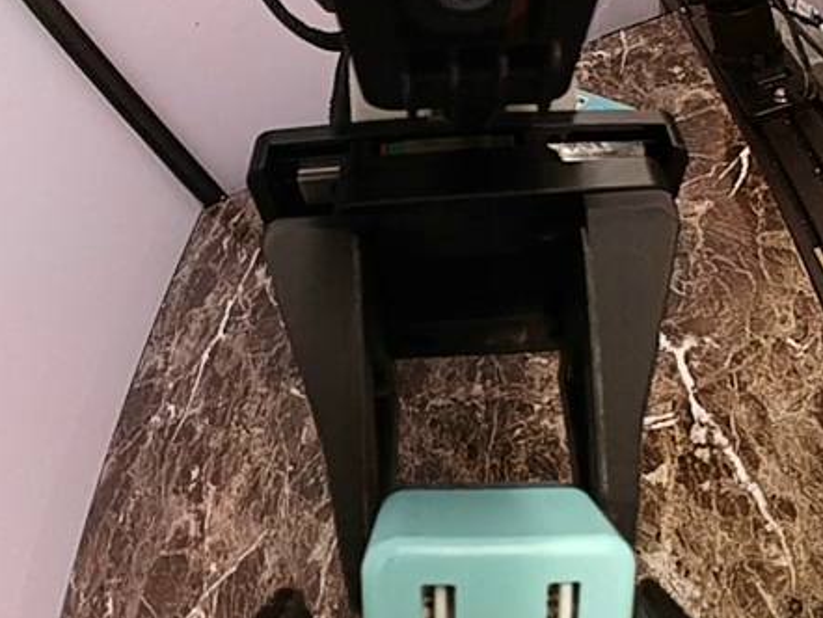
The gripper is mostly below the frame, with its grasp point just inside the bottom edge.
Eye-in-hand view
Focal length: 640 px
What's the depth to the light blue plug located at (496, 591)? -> about 8.2 cm
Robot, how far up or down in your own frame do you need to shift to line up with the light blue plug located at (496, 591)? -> up: 1.4 cm
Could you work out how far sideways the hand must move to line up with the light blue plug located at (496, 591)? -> right: 0.3 cm
